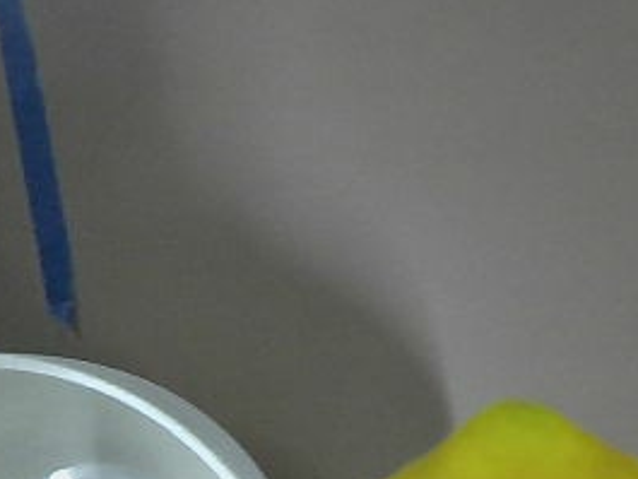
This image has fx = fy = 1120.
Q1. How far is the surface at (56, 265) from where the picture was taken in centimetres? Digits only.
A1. 34.1

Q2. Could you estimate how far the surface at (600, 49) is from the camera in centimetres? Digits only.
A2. 30.4

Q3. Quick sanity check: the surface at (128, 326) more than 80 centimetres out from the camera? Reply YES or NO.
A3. NO.

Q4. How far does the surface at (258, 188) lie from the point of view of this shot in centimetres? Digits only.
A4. 32.7

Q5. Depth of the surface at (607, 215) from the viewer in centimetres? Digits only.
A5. 30.7

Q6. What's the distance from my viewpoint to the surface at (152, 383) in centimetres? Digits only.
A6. 33.8

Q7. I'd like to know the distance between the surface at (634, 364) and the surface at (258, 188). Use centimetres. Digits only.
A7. 11.8

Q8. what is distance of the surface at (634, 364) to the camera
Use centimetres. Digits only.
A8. 30.9

